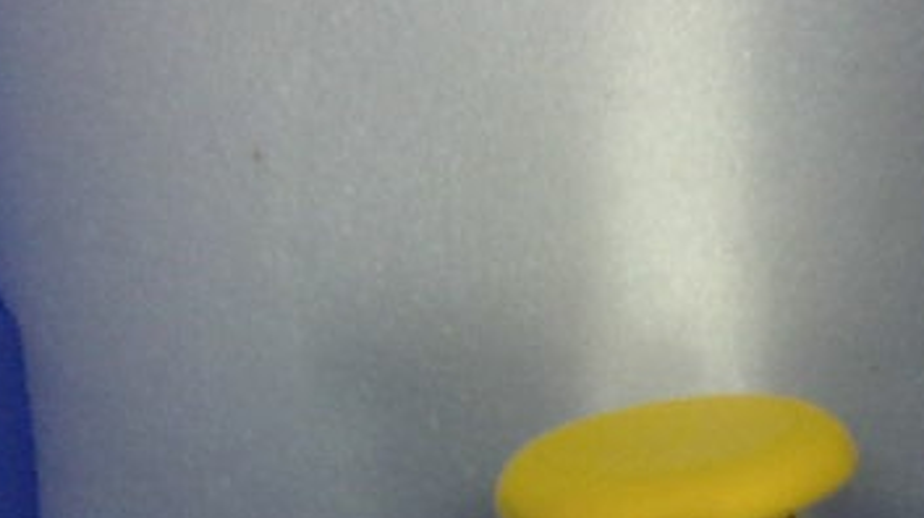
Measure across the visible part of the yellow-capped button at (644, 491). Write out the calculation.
Actual size: about 4.1 cm
Opposite edges: (500, 512), (855, 462)
Apparent size = sqrt((855 - 500)^2 + (512 - 462)^2) = 359 px
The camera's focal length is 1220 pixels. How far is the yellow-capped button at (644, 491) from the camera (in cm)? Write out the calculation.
Distance from the camera = focal length * actual size / apparent size = 1220 * 4.1 / 359 = 13.9 cm
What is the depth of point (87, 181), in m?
0.15
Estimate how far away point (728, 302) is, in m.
0.15
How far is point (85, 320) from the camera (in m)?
0.15
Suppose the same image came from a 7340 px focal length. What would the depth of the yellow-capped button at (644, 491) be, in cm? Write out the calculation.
Distance from the camera = focal length * actual size / apparent size = 7340 * 4.1 / 359 = 83.8 cm
